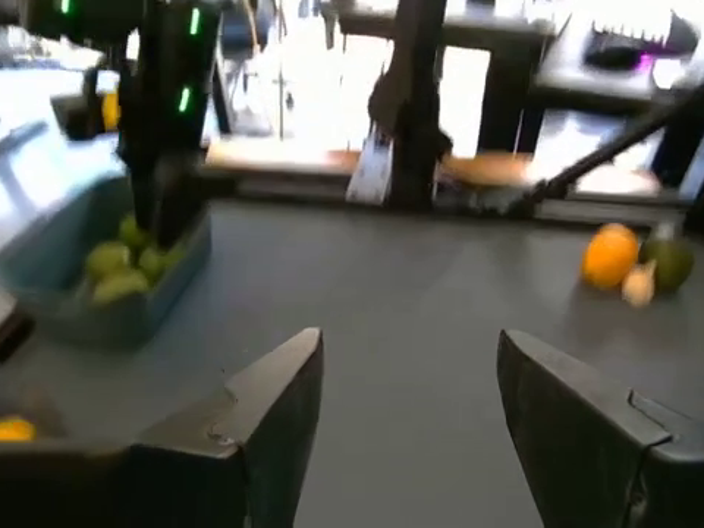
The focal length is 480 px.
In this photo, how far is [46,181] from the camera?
2.290m

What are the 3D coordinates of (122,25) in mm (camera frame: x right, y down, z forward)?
(-163, -169, 343)

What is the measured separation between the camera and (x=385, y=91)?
537mm

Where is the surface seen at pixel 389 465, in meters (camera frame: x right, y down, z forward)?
(0.029, 0.154, 0.359)

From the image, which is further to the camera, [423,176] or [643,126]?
[423,176]

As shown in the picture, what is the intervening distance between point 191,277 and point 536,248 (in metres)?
0.392

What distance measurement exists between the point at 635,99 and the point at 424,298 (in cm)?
53.6

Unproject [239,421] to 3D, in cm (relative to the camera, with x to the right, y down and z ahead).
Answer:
(-1.5, 2.1, 6.4)

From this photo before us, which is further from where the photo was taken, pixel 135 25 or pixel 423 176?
pixel 423 176

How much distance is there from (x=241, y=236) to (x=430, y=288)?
9.46 inches

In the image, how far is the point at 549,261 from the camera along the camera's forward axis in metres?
0.528

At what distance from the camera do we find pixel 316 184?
0.653 metres

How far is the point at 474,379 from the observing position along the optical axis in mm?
415

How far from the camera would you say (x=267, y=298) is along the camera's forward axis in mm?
504

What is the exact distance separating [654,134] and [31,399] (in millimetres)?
616

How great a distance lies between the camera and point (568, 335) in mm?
448

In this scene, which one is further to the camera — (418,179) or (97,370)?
(418,179)

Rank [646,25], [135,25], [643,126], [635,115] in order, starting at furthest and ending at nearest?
1. [646,25]
2. [635,115]
3. [643,126]
4. [135,25]

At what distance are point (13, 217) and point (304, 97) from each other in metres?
1.503

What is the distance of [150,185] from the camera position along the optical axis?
43.4cm

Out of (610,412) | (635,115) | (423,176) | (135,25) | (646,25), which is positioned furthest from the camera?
(646,25)

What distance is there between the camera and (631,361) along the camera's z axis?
0.421m

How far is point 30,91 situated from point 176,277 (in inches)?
132.29
